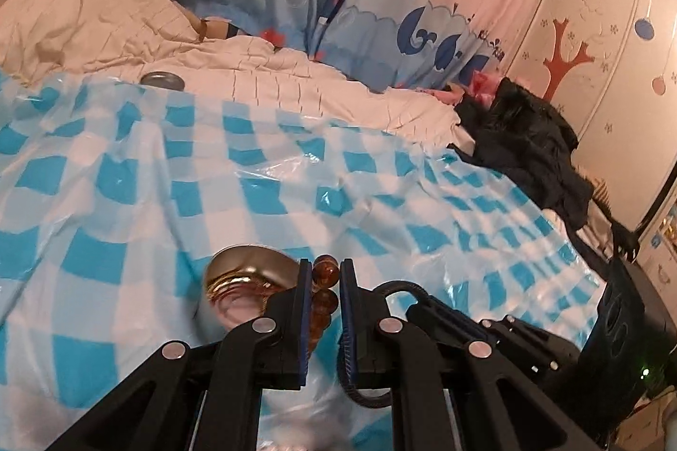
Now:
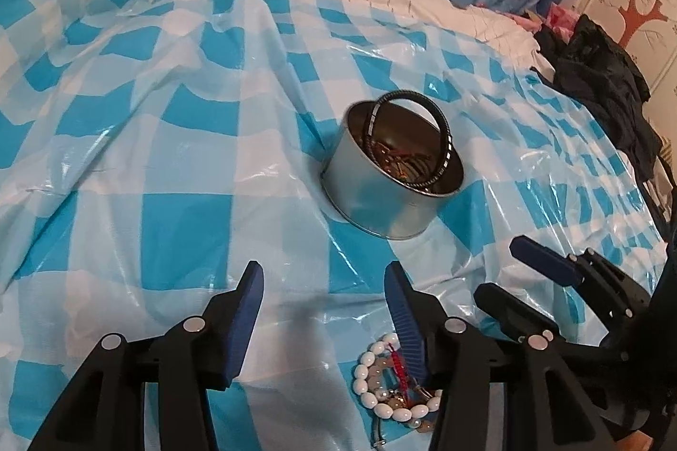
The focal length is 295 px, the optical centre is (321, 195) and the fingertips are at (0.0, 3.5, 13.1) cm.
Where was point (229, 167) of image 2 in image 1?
[110, 318]
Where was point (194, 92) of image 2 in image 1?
[90, 234]
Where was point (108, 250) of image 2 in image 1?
[34, 372]
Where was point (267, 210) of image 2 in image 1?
[140, 357]
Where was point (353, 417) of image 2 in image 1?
out of view
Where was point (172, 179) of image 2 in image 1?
[70, 325]
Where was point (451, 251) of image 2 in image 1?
[315, 383]
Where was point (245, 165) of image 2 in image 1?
[123, 316]
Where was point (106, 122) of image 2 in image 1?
[19, 266]
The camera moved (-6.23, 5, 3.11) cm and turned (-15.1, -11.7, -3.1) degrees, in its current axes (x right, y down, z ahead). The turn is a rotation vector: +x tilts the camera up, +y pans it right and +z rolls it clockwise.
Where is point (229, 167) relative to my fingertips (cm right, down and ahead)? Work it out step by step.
In image 1: (110, 318)
Lens distortion: too large to triangulate
Estimated depth ≈ 17.0 cm
Right of the camera ≈ -5.5 cm
Down from the camera ≈ -1.6 cm
From the fingertips = (right, down, depth) − fingertips = (-5.5, -1.6, 17.0) − (0.0, 3.5, 13.1) = (-5.5, -5.1, 3.9) cm
Between the fingers? no
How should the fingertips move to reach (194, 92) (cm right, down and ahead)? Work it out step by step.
In image 1: (90, 234)
Lens distortion: too large to triangulate
Estimated depth ≈ 21.3 cm
Right of the camera ≈ -10.4 cm
Down from the camera ≈ -8.4 cm
From the fingertips = (right, down, depth) − fingertips = (-10.4, -8.4, 21.3) − (0.0, 3.5, 13.1) = (-10.4, -11.9, 8.2) cm
Between the fingers? no
